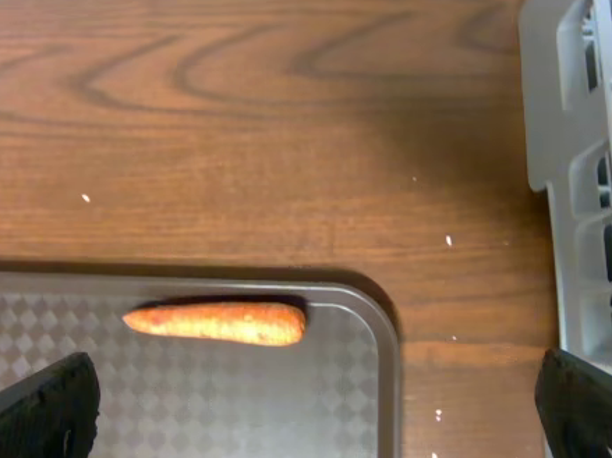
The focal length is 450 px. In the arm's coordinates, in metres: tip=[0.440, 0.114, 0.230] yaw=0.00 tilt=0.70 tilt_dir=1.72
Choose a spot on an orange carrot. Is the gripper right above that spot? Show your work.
Orange carrot: pixel (247, 323)
Going straight down, the gripper lands at: (348, 358)
Error right in the image ≈ -0.067 m
Error up in the image ≈ 0.023 m
Image right, in the arm's axes = (cos(yaw), sin(yaw)) = (cos(0.00), sin(0.00)) = (1.000, 0.000)
Image up, in the arm's axes = (-sin(yaw), cos(yaw)) = (0.000, 1.000)
Move = error right × image right + error up × image up = -0.067 × (1.000, 0.000) + 0.023 × (0.000, 1.000) = (-0.067, 0.023) m
Target = tip + move = (0.440, 0.114) + (-0.067, 0.023) = (0.373, 0.137) m
Distance to move = √((-0.067)² + 0.023²) = 0.071 m
Lined up (within 0.02 m)? 0.071 ≥ 0.02, so no
